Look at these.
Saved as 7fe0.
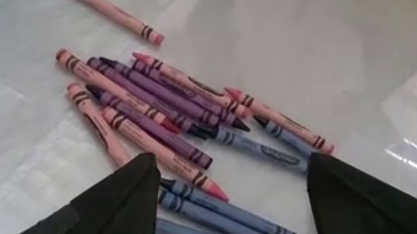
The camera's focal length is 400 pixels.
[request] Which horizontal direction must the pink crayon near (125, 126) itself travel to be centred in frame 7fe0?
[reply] right
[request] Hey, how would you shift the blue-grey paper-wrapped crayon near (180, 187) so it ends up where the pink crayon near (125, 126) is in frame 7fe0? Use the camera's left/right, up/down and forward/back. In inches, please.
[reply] left: 1.3 inches, up: 1.3 inches, forward: 0.5 inches
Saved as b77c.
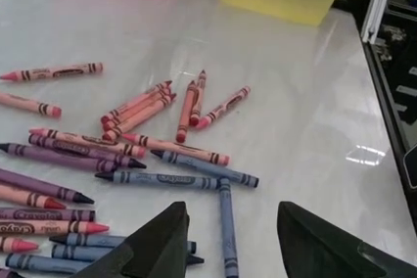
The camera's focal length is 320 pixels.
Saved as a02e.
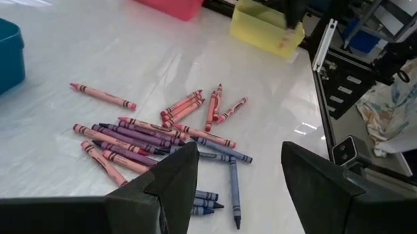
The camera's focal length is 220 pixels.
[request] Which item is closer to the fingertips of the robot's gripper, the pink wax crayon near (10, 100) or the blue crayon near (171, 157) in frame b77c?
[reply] the blue crayon
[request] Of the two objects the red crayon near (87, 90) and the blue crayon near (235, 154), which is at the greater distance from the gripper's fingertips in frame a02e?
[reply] the red crayon
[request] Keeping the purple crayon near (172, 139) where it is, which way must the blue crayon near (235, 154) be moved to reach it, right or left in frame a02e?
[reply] left
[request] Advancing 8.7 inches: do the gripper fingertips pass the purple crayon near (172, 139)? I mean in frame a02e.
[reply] yes
